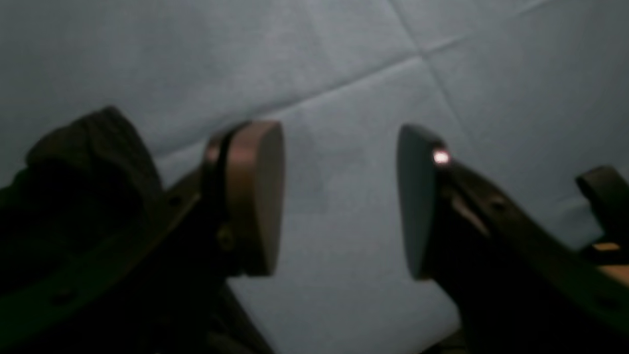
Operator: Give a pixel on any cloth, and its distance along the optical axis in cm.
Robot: (111, 26), 25.3 centimeters
